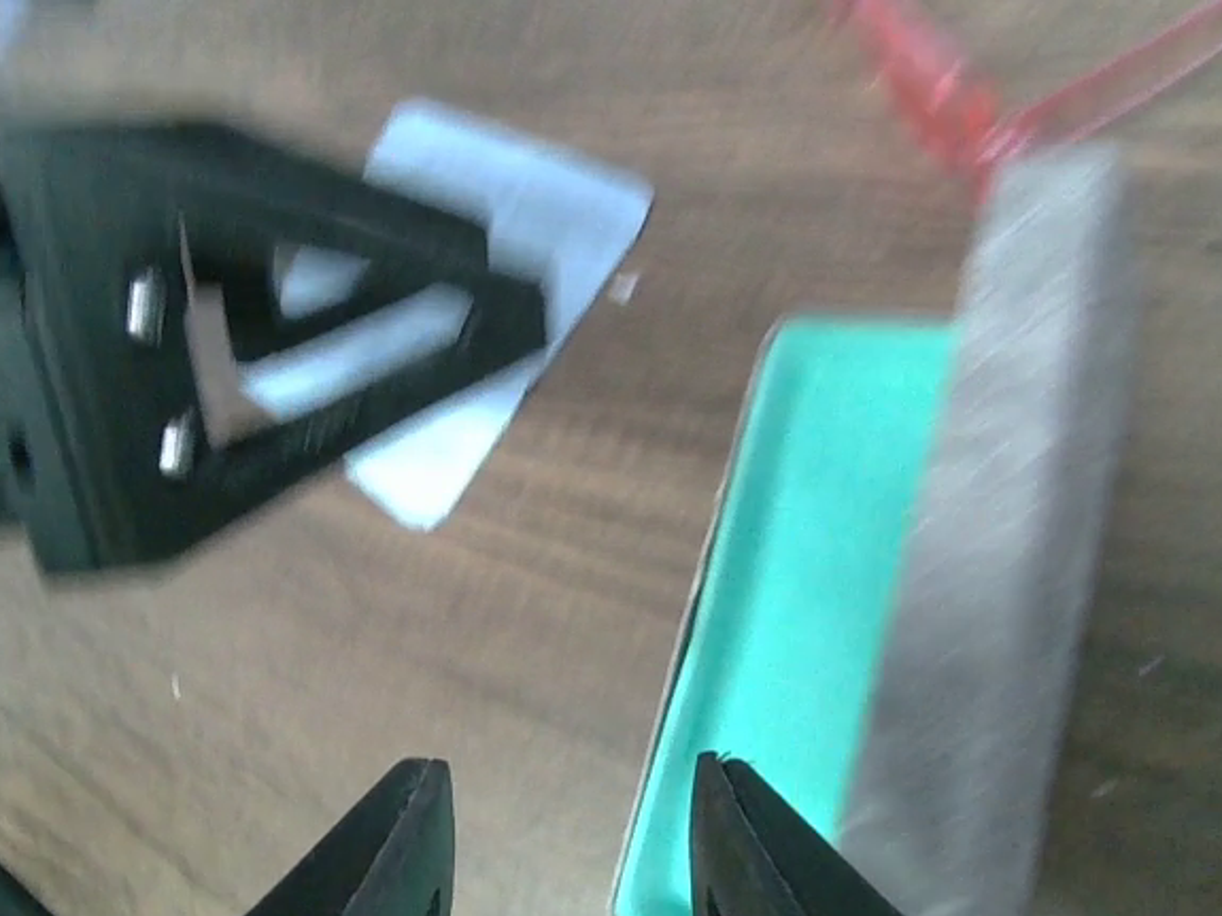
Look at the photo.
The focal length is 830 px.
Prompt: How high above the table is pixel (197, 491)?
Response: 5.2 inches.

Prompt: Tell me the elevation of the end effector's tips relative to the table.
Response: 4.9 inches.

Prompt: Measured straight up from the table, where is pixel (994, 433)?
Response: 3.4 inches.

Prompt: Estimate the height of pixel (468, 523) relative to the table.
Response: 0.0 inches.

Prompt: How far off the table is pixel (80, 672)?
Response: 0.0 inches.

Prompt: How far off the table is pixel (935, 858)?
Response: 3.3 inches.

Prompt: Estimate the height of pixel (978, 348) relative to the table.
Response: 3.3 inches.

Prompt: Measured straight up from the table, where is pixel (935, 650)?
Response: 3.3 inches.

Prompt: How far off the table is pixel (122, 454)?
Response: 5.6 inches.

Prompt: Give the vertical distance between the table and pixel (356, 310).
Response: 2.6 inches.

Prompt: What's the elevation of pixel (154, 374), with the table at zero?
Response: 5.7 inches.

